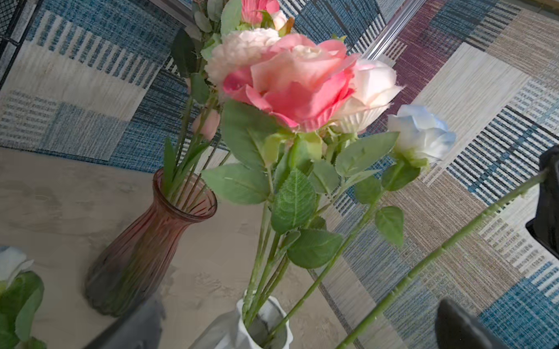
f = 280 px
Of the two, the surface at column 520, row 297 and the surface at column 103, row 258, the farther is the surface at column 520, row 297.
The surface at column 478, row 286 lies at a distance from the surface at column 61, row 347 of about 82.2 cm.
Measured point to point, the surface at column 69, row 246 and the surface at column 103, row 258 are 9.3 cm apart.
